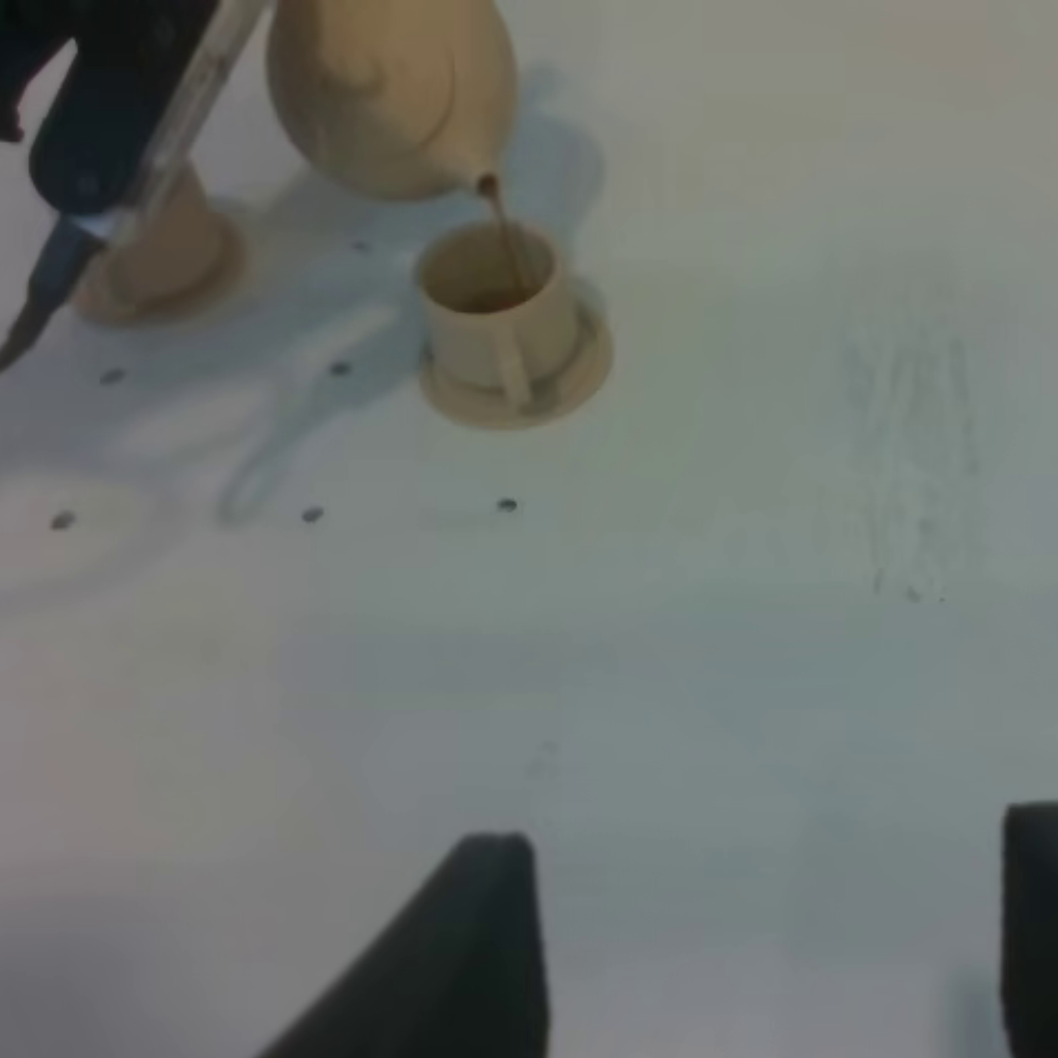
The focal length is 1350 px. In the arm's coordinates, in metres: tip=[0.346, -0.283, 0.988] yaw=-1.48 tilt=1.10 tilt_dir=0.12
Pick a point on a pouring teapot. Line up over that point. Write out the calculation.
Pouring teapot: pixel (395, 92)
Where the gripper would land: below the image
Offset right in the image ≈ -0.087 m
Offset up in the image ≈ 0.282 m
Image right, in the arm's axes = (cos(yaw), sin(yaw)) = (cos(-1.48), sin(-1.48)) = (0.091, -0.996)
Image up, in the arm's axes = (-sin(yaw), cos(yaw)) = (0.996, 0.091)
Move = offset right * image right + offset up * image up = -0.087 * (0.091, -0.996) + 0.282 * (0.996, 0.091) = (0.273, 0.112) m
Goal = tip + move = (0.346, -0.283) + (0.273, 0.112) = (0.619, -0.171) m
Distance to move = sqrt(0.273^2 + 0.112^2) = 0.295 m
Already lined up (within 0.02 m)? 0.295 >= 0.02, so no
